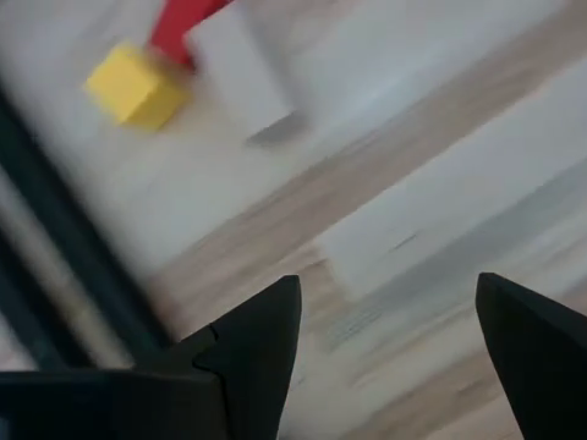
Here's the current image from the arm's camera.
Measured in the wrist cam image, the yellow cube's vertical distance from the end effector's aim line is 0.05 metres up.
Relative to the gripper, the yellow cube is on the left.
The gripper's remaining advance to be level with the yellow cube is 0.11 metres.
